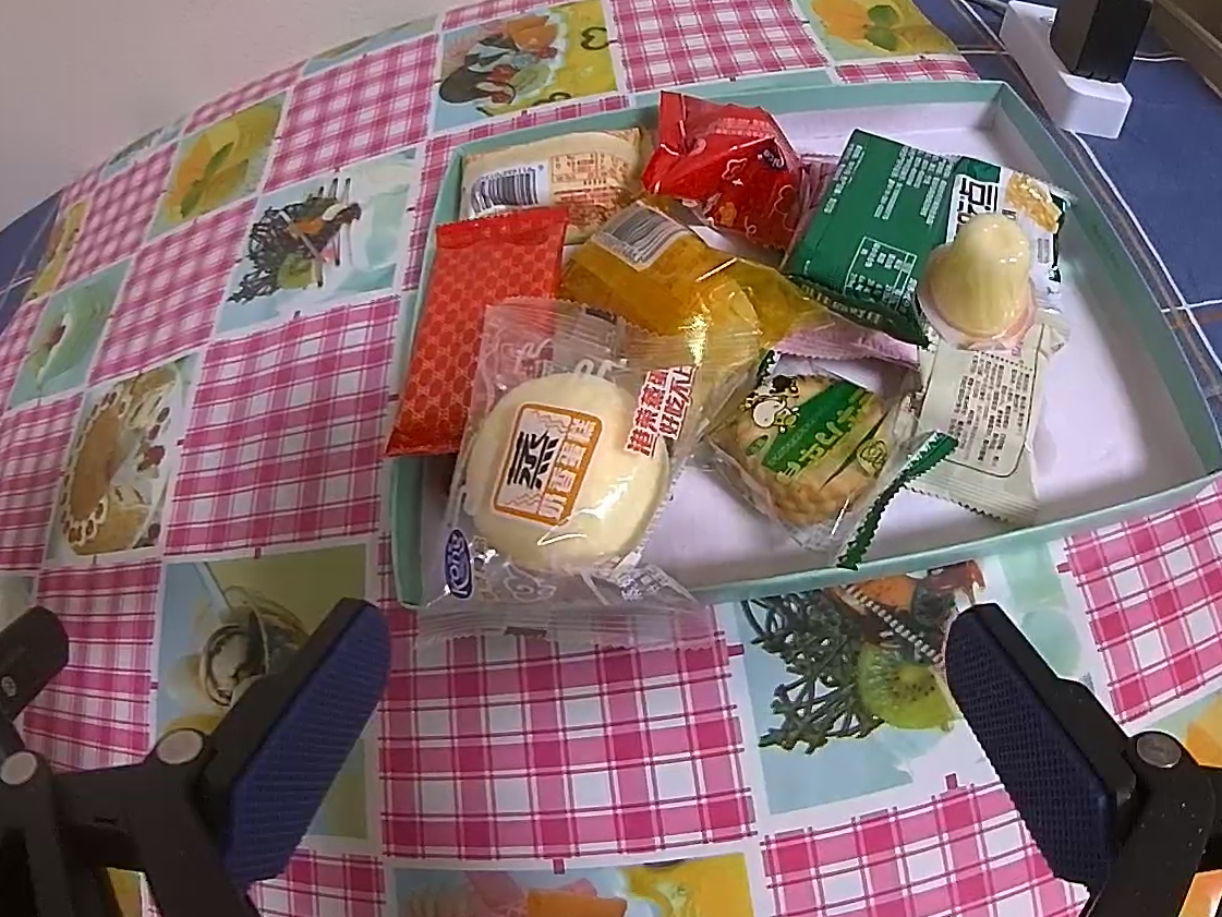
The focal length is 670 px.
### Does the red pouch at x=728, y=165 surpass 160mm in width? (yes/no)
no

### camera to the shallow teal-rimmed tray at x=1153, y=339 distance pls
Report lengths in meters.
about 0.219m

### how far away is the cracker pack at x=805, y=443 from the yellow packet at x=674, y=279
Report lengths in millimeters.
about 66mm

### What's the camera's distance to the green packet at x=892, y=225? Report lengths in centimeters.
about 20.7cm

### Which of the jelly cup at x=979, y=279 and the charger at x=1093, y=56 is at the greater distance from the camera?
the charger

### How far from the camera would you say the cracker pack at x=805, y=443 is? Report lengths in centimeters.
about 20.8cm

